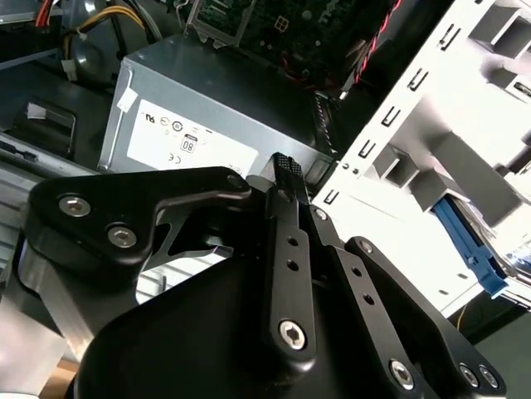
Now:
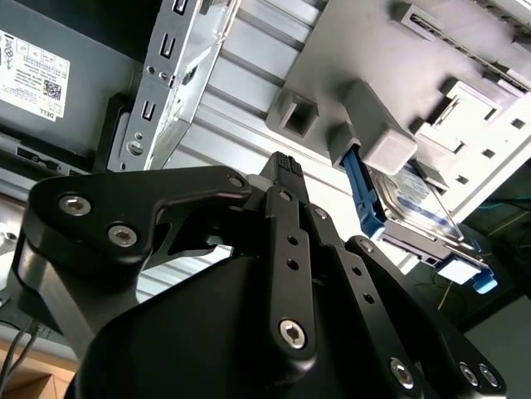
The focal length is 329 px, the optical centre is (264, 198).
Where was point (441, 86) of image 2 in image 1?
[528, 140]
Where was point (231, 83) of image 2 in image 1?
hidden
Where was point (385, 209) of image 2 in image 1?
[502, 267]
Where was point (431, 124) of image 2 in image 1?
[515, 173]
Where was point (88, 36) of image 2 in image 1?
[282, 130]
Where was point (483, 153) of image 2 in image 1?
out of view
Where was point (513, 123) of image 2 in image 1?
out of view
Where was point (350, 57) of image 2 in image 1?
[446, 115]
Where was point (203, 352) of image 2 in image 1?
on the gripper
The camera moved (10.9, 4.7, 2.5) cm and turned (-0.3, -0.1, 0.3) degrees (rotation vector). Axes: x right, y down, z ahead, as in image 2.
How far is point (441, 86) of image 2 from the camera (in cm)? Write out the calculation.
Match in image 1: (528, 140)
Lens distortion: small
Corrected for the turn = (528, 140) rotated by (0.3, 0.1, -0.3) degrees = (529, 137)
Shift in x = 529 - 441 = 88 px
Pixels from centre = 529 - 264 = 265 px
Depth = (focal length * move right - pixels from centre * move ahead) / shift = (329 * 10.9 - 265 * 2.5) / 88 = (3586.1 - 662.5) / 88 = 2923.6 / 88 = 33.2 cm
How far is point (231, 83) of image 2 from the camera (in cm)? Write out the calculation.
Match in image 1: hidden, so can't triangulate
Depth: about 34.5 cm
